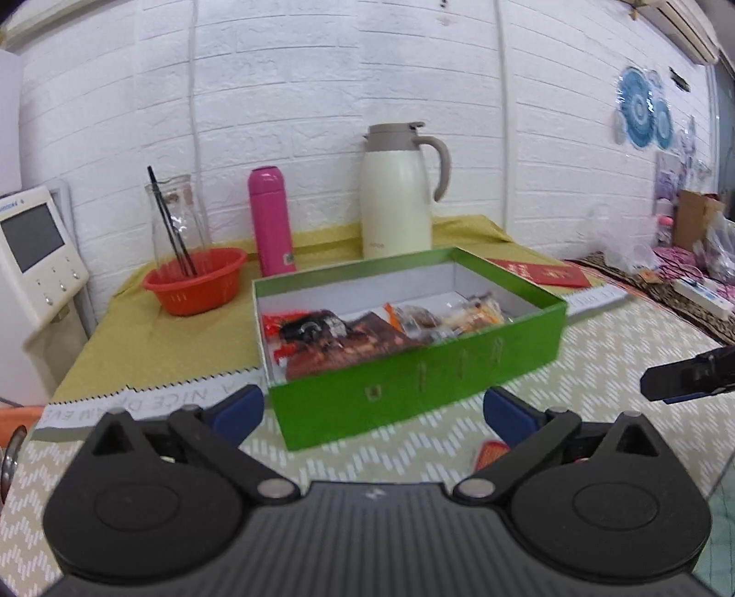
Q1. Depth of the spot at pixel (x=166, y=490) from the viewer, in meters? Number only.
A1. 0.050

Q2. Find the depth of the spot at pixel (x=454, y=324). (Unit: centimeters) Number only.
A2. 31.0

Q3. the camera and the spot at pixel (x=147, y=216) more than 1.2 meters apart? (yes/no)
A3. no

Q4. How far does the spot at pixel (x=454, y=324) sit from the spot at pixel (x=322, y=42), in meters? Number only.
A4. 0.566

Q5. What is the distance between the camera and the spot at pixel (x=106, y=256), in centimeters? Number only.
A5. 50.5

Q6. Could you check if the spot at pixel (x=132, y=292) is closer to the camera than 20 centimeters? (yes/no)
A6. no

